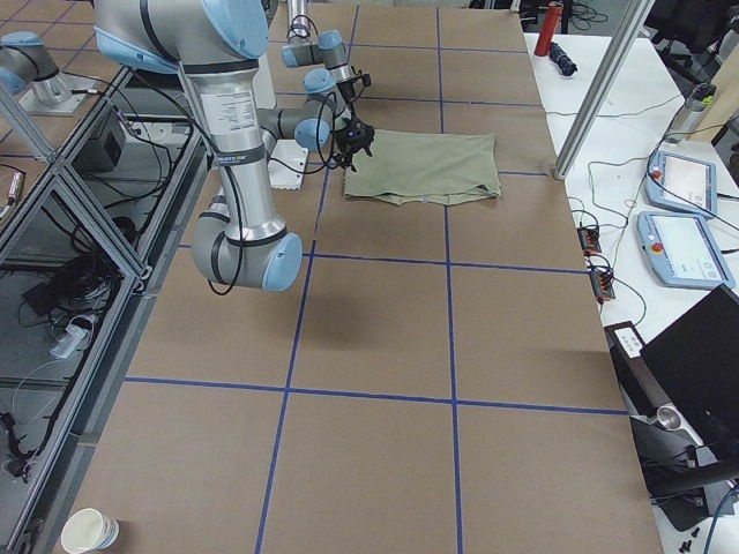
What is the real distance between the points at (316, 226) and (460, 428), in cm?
70.5
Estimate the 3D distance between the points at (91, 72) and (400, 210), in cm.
154.2
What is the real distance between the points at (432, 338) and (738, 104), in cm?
151.1
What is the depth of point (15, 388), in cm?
175.1
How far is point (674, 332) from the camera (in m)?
0.907
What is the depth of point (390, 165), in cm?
145.4
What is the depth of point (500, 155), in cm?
151.3
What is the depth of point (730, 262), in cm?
136.0
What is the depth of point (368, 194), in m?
1.383
